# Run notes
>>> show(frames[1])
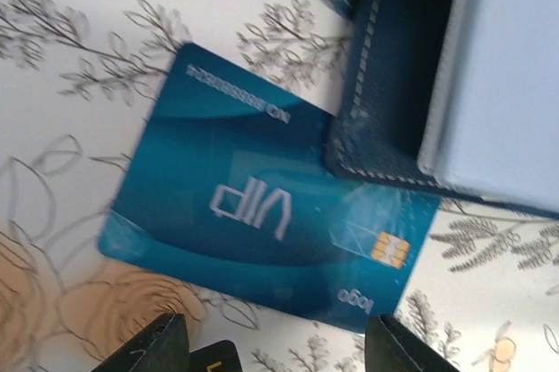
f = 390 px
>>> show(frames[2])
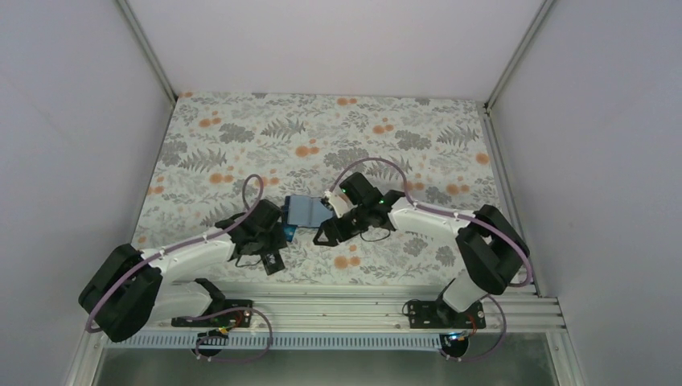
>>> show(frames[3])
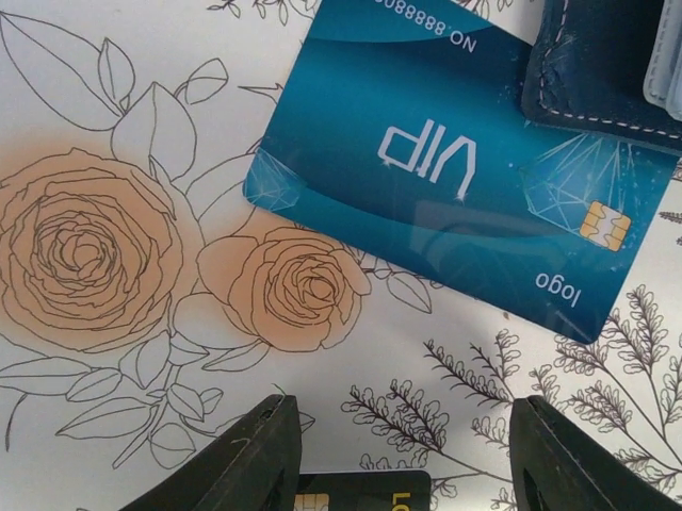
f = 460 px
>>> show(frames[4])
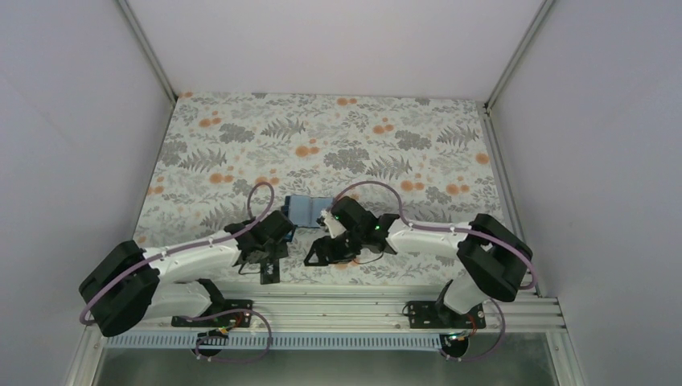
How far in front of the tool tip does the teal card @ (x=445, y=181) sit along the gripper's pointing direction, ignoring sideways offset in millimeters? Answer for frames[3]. approx. 23 mm
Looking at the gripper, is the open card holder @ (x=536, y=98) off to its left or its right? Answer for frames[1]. right
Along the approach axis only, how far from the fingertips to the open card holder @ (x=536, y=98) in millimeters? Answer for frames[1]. approx. 27 mm
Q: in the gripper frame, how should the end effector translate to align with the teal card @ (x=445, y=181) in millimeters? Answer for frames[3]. 8 mm right; 44 mm up
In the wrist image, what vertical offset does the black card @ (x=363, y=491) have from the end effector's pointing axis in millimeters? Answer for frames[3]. 20 mm down
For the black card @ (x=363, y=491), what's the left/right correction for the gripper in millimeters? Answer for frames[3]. 10 mm left
